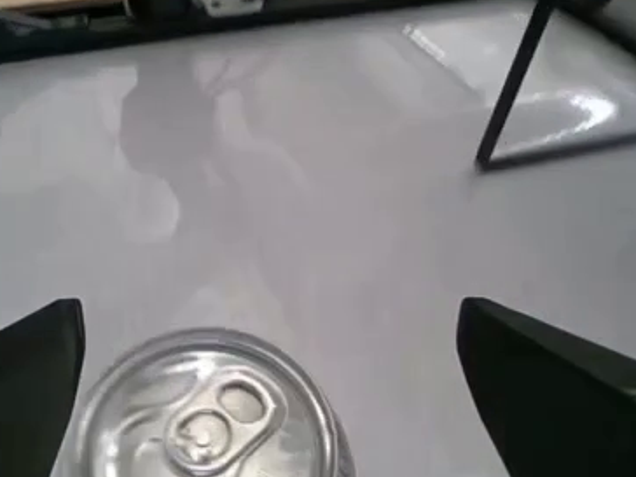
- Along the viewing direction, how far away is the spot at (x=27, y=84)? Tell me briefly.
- Roughly 413 millimetres.
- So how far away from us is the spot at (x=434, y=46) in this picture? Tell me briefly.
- About 508 millimetres.
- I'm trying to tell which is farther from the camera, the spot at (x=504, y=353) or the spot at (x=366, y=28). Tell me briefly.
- I think the spot at (x=366, y=28).
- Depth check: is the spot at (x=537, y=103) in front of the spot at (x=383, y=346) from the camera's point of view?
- no
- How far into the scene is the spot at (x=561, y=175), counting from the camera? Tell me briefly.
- 395 millimetres.
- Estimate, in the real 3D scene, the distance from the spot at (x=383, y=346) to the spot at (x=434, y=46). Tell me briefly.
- Around 320 millimetres, point to point.
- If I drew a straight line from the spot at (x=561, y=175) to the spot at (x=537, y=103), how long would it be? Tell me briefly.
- Just about 86 millimetres.
